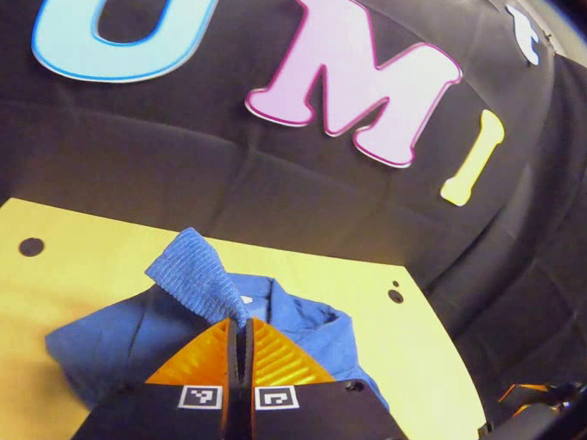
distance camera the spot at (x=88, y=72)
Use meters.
0.29m
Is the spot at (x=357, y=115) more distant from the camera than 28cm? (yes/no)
yes
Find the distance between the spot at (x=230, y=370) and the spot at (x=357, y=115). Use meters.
0.48m
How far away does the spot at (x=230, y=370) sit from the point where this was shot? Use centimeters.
9cm
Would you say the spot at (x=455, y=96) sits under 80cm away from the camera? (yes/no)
yes
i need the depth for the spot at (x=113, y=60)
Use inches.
11in
